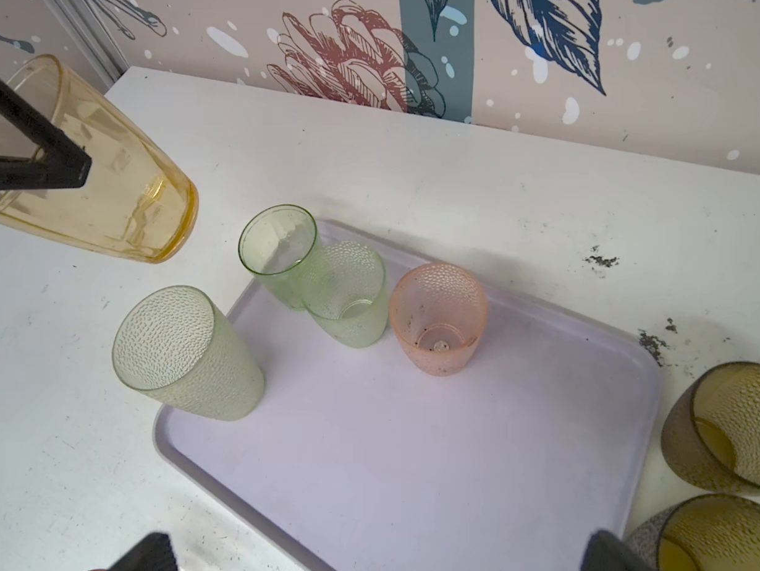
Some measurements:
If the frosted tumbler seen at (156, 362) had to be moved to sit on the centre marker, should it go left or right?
Right.
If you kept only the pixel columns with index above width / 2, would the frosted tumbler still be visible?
No.
